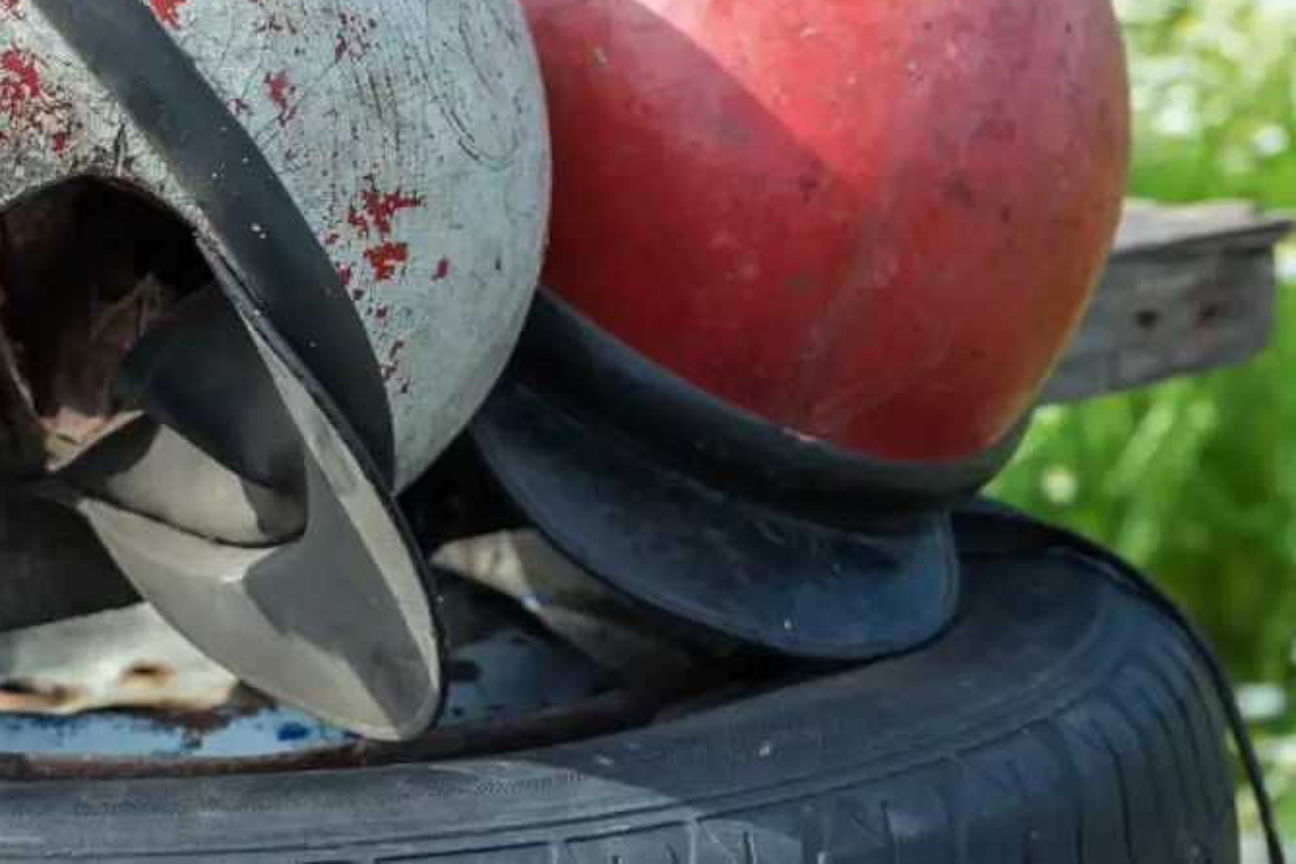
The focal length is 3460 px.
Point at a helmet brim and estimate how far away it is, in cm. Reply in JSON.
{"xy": [717, 541], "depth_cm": 96.1}
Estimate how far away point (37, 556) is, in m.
0.963
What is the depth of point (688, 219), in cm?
93.7
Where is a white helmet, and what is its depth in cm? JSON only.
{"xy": [61, 107], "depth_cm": 80.1}
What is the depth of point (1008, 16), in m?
0.951
